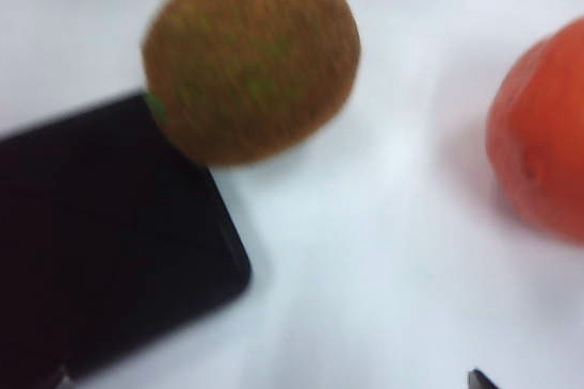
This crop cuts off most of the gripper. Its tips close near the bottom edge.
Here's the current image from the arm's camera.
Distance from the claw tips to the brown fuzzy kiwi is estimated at 8.1cm.
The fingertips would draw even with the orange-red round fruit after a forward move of 6.1cm.
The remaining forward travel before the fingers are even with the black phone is 5.9cm.
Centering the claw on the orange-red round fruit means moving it 7.7cm right and 2.4cm up.
